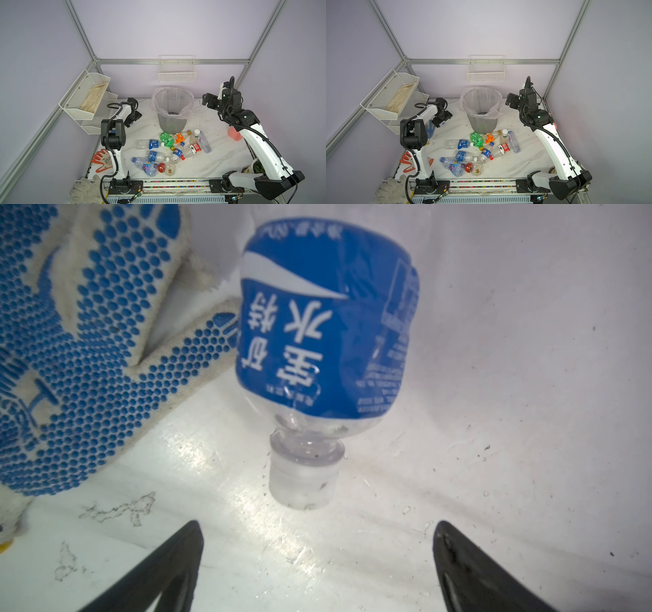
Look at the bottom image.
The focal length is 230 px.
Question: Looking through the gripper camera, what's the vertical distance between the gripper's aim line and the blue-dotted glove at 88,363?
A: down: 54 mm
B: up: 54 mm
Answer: B

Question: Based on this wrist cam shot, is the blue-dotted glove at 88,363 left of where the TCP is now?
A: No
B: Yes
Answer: B

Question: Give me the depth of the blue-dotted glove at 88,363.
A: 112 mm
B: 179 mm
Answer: A

